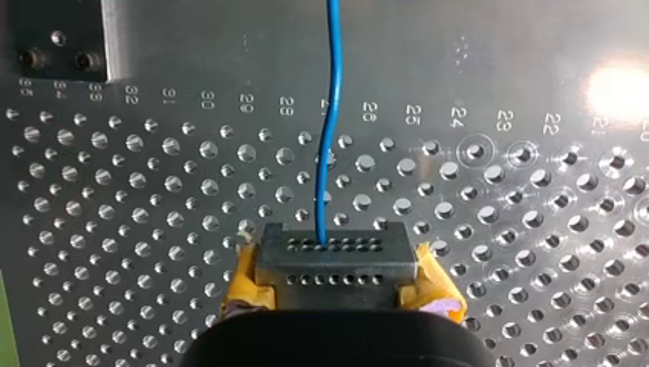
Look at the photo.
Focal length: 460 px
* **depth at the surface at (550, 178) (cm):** 21.1
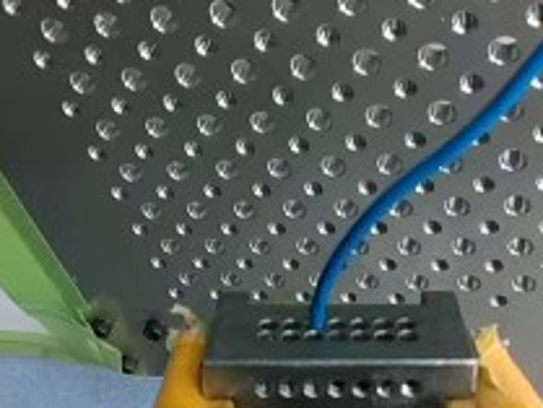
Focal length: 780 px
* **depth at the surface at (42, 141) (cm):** 30.5
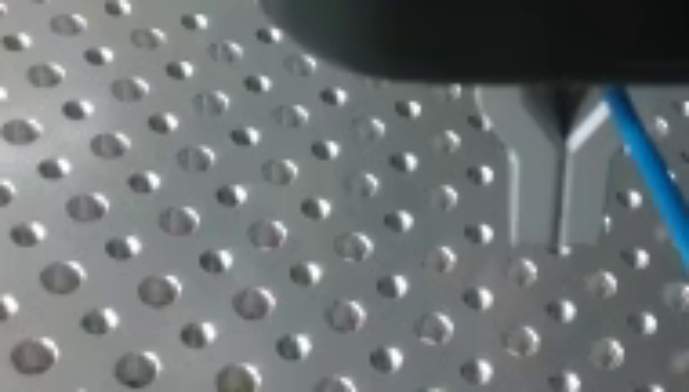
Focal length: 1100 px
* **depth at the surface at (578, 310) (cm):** 25.5
